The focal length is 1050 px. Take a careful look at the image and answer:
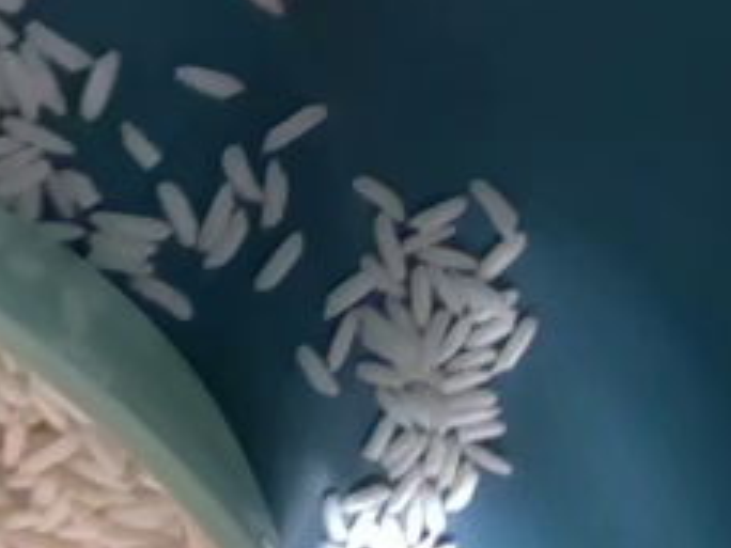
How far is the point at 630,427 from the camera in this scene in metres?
0.102

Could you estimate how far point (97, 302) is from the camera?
0.098 meters

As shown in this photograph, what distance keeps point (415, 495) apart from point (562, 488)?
0.016 metres

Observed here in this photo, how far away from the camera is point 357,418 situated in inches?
4.31

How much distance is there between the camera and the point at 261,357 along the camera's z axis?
106 mm

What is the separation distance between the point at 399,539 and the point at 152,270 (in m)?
0.040

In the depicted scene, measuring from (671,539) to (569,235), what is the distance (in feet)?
0.100

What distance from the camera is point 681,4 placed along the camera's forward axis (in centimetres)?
8.3

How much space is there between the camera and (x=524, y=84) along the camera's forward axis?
9.5cm

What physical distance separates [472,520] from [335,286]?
3.0 centimetres

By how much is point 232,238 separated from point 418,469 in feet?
0.105

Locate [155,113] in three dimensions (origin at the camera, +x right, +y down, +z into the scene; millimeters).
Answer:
(-20, -15, 97)

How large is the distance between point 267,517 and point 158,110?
44 millimetres

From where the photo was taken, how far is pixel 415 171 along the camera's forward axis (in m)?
0.100

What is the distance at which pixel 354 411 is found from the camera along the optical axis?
10.9 cm

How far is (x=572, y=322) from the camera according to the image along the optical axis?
0.103m

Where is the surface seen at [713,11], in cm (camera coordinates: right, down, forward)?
(2.7, -2.0, 8.1)

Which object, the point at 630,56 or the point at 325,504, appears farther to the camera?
the point at 325,504

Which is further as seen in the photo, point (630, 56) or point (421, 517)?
point (421, 517)

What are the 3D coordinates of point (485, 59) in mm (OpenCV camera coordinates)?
(11, -19, 95)
